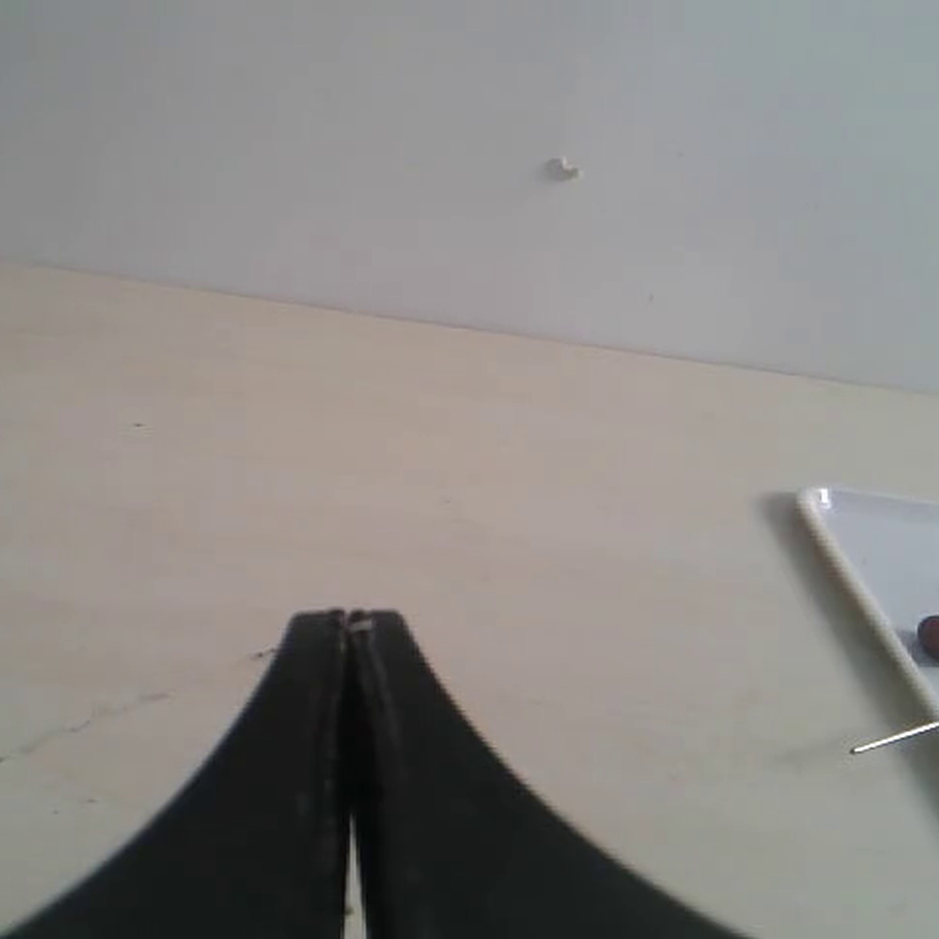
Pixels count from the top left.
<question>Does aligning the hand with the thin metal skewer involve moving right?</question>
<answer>Yes</answer>
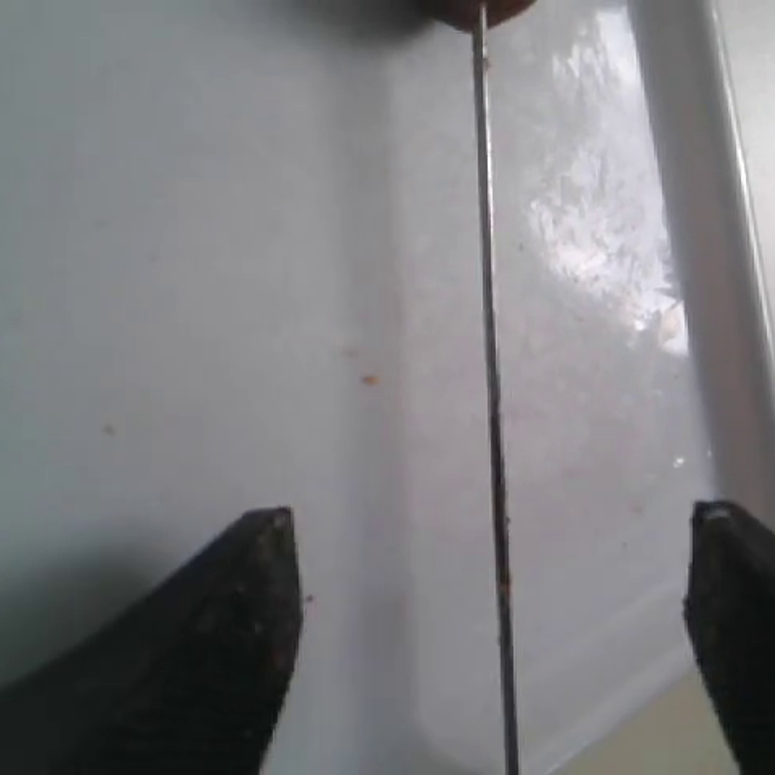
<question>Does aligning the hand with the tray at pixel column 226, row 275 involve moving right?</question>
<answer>No</answer>
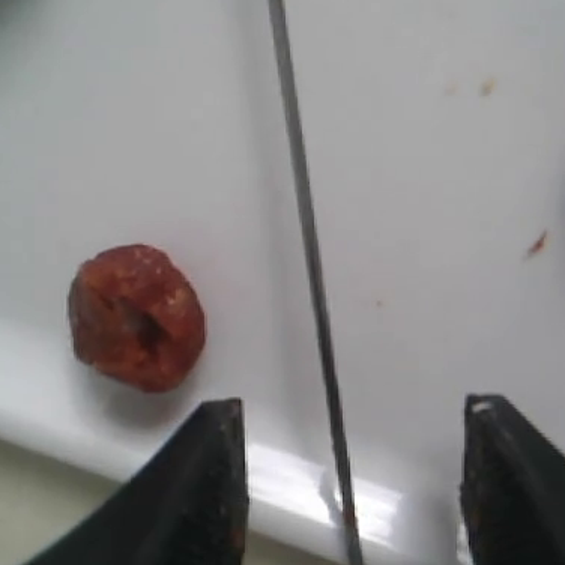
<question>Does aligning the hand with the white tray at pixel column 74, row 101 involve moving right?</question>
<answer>No</answer>
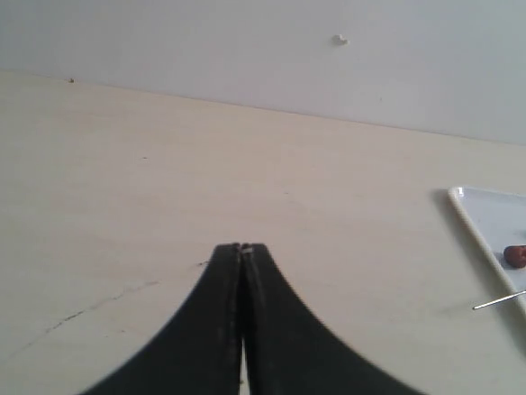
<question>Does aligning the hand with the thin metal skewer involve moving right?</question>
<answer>Yes</answer>
